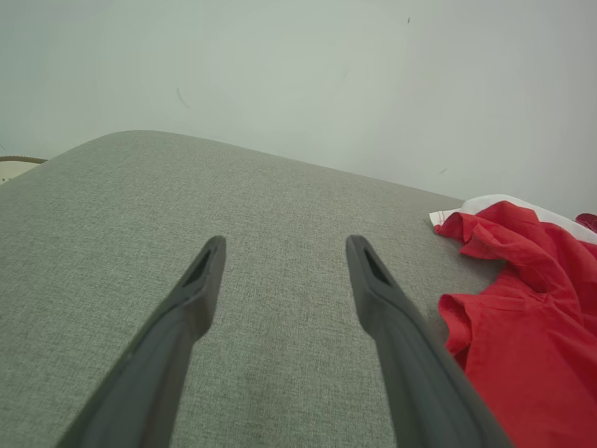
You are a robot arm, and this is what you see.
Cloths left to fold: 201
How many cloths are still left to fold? 201 cloths
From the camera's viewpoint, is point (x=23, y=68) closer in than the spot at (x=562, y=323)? no
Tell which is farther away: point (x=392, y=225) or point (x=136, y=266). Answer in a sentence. As for point (x=392, y=225) and point (x=136, y=266), the farther away is point (x=392, y=225).
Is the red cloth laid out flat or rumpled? It is rumpled, with loose folds and creases.
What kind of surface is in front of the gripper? It is a broad grey surface that looks covered in fabric, with a pale wall behind it.
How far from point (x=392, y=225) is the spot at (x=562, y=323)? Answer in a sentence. The segment joining the spot at (x=562, y=323) and point (x=392, y=225) has a length of 6.3 inches.
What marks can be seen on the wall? A few small dark scuffs
